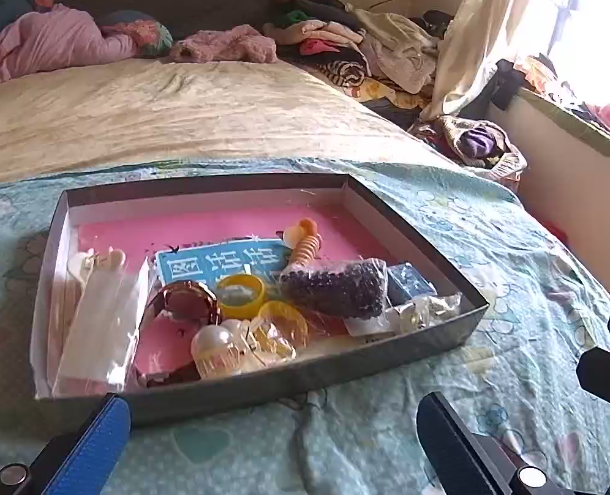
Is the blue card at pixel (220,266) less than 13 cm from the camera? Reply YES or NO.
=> NO
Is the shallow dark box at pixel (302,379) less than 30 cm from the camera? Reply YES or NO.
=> YES
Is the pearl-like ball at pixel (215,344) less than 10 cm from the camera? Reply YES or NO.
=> NO
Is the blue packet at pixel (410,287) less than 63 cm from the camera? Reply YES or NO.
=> YES
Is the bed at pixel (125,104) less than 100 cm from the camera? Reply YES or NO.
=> YES
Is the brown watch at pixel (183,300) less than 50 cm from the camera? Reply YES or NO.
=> YES
